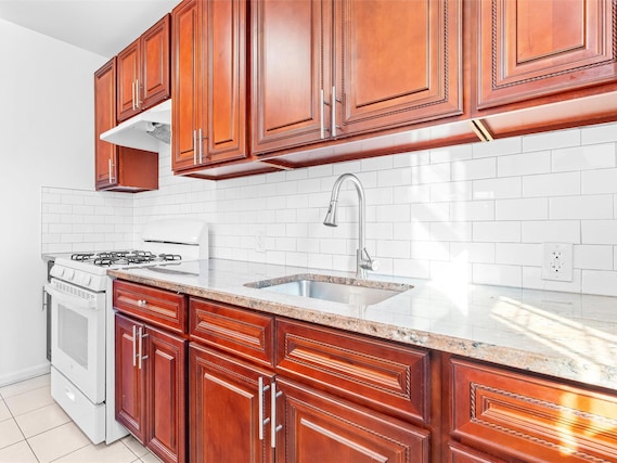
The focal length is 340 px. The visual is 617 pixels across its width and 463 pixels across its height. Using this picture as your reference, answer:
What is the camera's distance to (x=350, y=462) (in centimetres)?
88

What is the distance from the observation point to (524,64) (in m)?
0.89

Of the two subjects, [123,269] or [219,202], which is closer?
[123,269]

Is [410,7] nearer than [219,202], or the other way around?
[410,7]

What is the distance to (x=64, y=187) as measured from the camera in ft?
8.99

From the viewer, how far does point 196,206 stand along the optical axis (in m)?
2.45

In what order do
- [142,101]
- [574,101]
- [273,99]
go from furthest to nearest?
[142,101], [273,99], [574,101]

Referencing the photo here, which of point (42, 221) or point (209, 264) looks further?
point (42, 221)

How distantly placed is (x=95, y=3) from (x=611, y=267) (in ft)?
10.0

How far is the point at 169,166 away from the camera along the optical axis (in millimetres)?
2649

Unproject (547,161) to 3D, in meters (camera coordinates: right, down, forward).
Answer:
(0.82, -0.24, 1.16)

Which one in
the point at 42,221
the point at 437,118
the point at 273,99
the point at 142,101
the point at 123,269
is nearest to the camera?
the point at 437,118

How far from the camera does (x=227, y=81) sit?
1.64 meters

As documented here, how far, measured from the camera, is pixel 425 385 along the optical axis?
0.75 m

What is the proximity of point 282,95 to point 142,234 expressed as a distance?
1.87m

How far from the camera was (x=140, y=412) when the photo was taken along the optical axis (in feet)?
5.26

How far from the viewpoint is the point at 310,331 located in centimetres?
96

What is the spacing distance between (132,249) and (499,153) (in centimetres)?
292

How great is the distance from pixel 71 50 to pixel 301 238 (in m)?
2.63

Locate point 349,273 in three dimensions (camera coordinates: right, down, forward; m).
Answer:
(0.19, 0.20, 1.59)

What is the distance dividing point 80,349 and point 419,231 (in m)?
1.91

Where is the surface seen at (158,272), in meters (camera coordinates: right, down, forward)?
(-0.74, 0.21, 1.66)

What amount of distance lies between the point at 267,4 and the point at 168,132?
124 centimetres
